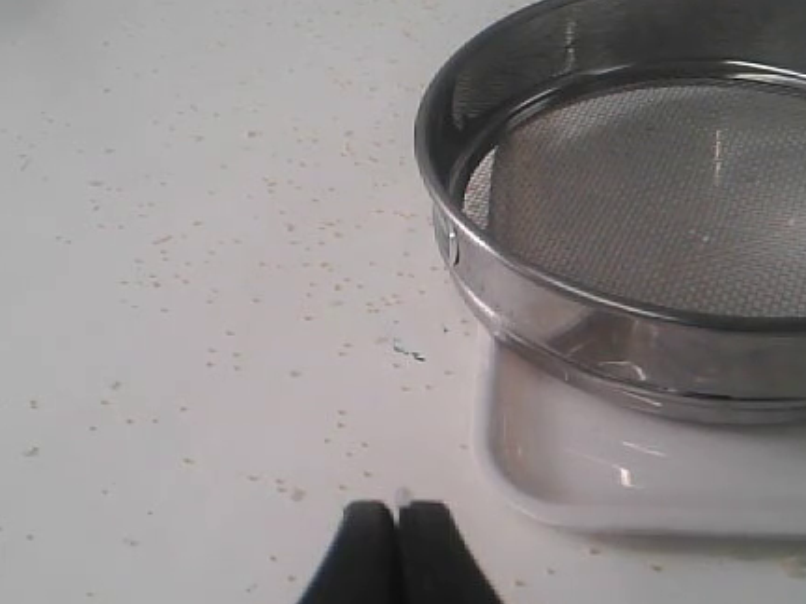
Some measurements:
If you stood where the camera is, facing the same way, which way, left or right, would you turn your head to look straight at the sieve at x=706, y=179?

right

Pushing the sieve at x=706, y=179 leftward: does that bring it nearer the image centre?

yes

